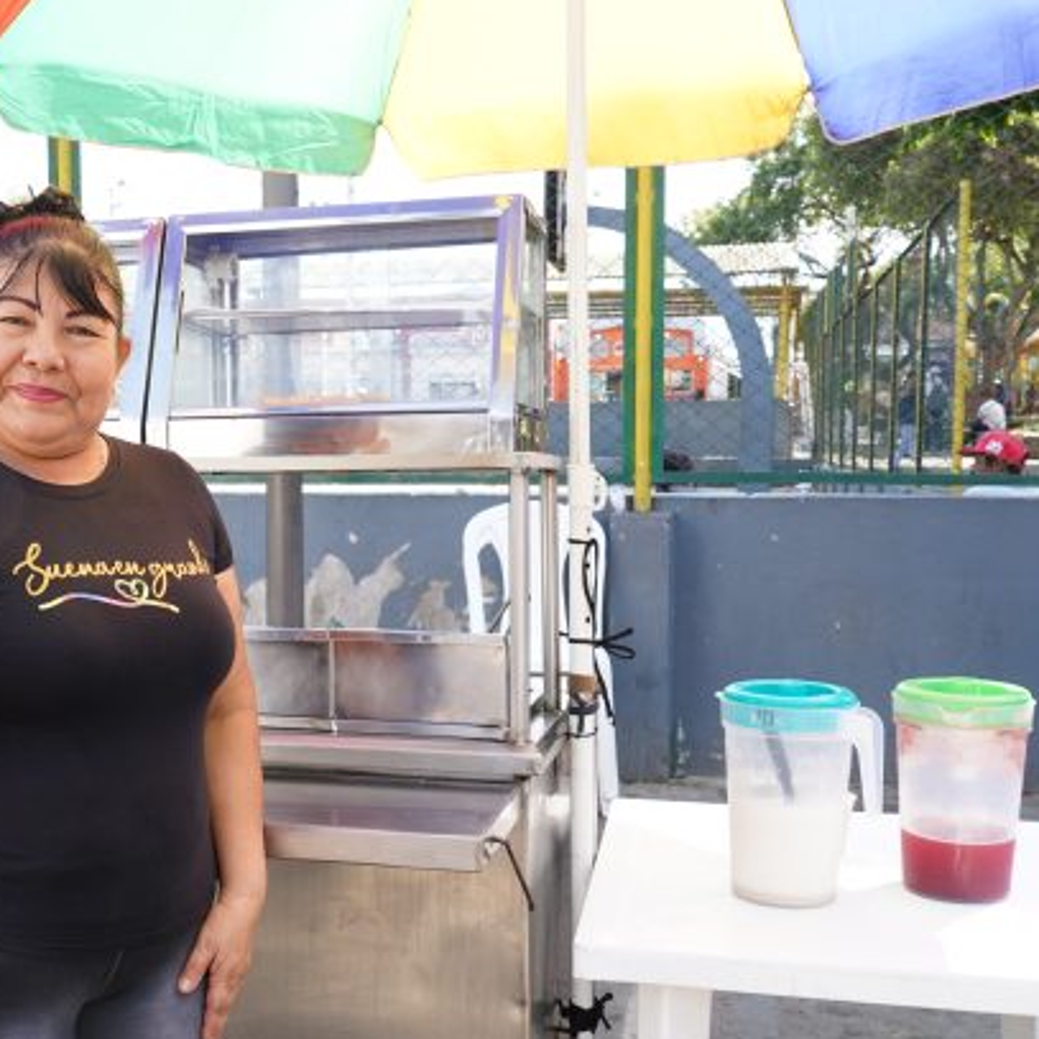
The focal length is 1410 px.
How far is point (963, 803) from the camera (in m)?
1.98
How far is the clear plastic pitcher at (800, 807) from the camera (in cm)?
198.1
